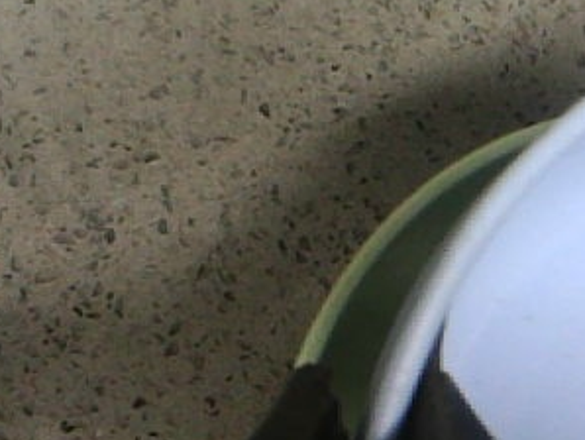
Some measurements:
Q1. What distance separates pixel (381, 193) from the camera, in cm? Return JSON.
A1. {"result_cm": 20.2}

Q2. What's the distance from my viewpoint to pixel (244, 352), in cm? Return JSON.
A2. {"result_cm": 19.3}

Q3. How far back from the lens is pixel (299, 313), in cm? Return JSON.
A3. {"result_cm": 19.5}

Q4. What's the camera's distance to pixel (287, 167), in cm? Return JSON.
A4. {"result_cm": 20.1}

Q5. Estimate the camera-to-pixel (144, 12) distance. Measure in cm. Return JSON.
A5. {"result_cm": 20.3}

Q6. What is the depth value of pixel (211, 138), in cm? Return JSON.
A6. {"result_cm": 20.0}

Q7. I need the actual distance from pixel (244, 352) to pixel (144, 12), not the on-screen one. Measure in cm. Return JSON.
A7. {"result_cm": 7.3}

